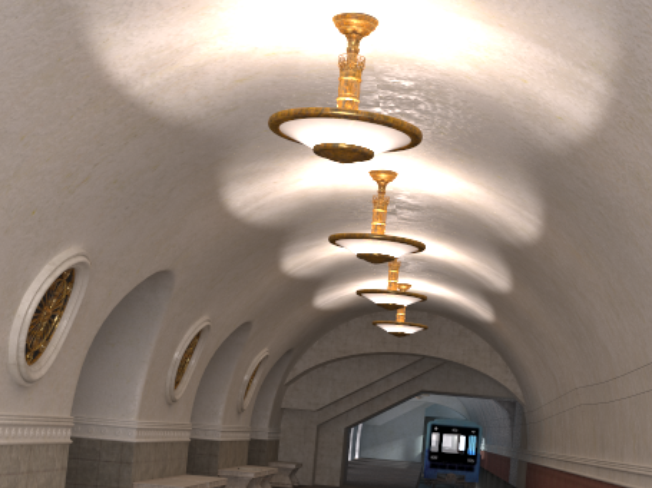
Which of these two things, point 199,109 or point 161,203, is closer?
point 199,109

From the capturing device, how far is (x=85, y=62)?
806 centimetres

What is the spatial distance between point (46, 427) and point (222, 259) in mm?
4130

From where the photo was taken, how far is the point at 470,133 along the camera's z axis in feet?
35.3

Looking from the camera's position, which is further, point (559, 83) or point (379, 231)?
point (379, 231)

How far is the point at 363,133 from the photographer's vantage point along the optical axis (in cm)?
805

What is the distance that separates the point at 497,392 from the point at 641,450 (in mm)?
16882

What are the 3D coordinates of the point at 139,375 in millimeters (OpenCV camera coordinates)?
(-2169, 1544, 14920)

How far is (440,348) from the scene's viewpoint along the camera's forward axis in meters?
27.2

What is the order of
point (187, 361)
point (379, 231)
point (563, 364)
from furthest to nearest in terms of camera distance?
point (563, 364)
point (187, 361)
point (379, 231)

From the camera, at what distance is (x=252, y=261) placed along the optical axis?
16.2 meters

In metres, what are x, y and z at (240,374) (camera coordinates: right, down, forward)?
(-1.44, 2.19, 21.37)

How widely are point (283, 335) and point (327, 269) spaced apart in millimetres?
3848

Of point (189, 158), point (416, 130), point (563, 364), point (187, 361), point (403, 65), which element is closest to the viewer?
point (416, 130)

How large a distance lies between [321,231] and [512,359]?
9.92 meters

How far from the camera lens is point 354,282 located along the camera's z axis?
21937mm

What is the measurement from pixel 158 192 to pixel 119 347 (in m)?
4.09

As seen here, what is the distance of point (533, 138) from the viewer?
32.5 feet

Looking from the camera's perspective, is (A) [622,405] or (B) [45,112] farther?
(A) [622,405]

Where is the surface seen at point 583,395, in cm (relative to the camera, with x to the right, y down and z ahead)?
(347, 204, 1684)

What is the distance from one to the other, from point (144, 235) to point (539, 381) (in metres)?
12.0

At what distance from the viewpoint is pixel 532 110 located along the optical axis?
9243 millimetres

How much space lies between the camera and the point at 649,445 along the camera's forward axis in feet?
39.6
